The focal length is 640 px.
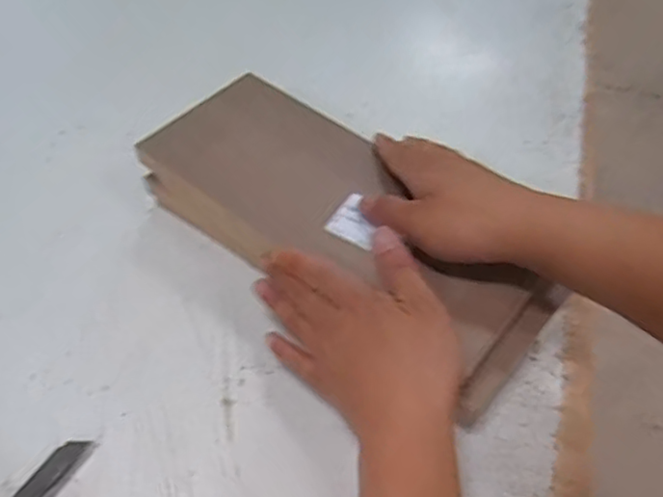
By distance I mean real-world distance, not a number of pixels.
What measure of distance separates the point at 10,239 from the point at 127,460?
23.8 cm

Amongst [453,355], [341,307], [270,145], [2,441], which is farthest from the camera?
[270,145]

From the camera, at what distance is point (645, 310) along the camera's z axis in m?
0.341

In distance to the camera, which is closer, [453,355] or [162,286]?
[453,355]

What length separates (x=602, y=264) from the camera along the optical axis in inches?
13.40

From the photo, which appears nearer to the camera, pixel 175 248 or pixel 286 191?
pixel 286 191

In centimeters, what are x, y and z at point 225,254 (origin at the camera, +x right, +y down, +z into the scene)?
(-8.2, 0.5, 50.8)

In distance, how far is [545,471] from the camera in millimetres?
406

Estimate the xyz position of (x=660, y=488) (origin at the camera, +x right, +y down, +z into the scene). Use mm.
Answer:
(638, 466, 1202)

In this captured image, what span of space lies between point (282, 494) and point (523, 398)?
0.575 ft

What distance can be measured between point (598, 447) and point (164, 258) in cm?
106.7

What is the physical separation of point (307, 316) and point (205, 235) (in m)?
0.155

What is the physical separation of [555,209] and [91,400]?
0.327 meters

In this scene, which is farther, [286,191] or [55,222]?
[55,222]

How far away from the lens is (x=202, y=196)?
467 millimetres

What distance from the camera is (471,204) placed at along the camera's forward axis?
0.380 m

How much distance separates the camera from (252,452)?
0.419 m

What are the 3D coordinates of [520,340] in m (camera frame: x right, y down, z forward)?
(0.122, 0.060, 0.407)

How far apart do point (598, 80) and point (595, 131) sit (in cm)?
23.3

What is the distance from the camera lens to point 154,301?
490 mm

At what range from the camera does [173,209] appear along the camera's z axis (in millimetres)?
526

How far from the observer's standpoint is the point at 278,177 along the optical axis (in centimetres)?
47.4

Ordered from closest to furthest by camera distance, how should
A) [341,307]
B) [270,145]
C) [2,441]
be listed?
[341,307] < [2,441] < [270,145]
